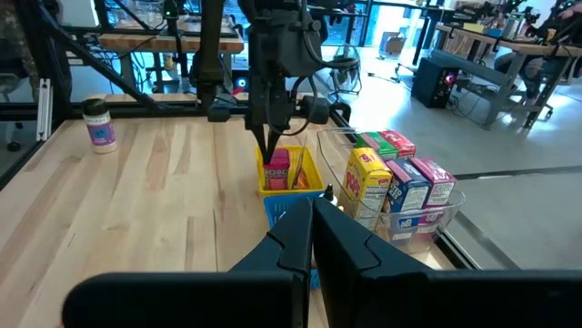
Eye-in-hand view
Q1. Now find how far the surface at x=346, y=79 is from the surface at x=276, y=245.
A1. 339 cm or so.

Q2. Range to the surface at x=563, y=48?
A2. Maybe 256 cm.

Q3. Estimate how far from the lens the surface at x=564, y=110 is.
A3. That's 366 cm.

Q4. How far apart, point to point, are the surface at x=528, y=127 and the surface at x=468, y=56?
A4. Around 97 cm, point to point.

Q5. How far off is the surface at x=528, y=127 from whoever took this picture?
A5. Approximately 307 cm.

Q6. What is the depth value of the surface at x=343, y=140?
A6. Roughly 79 cm.

